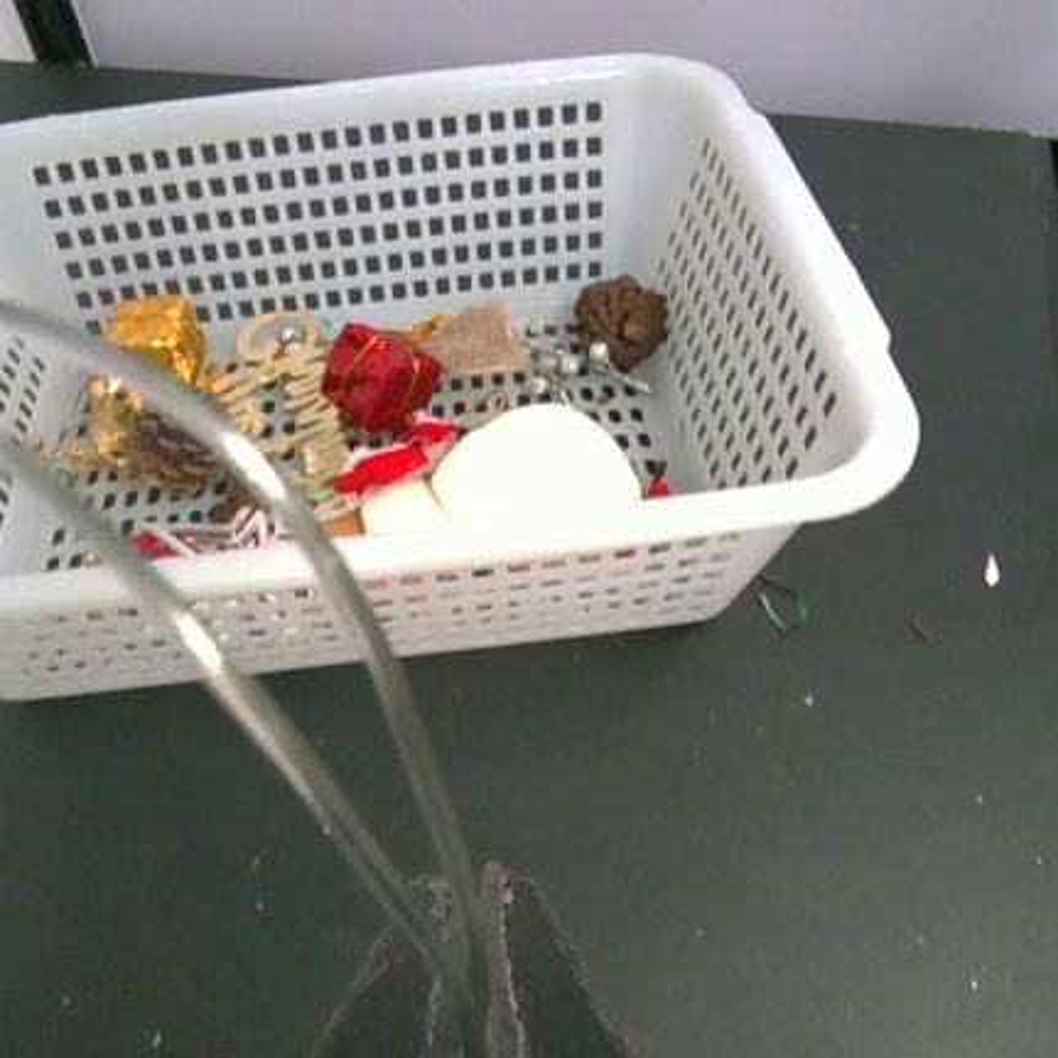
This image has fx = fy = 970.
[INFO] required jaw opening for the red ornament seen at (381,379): 43 millimeters
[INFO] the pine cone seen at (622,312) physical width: 28 millimeters
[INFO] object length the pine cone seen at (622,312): 39 millimeters
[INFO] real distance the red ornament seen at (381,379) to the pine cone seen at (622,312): 107 millimeters
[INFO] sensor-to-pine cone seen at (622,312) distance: 406 millimeters
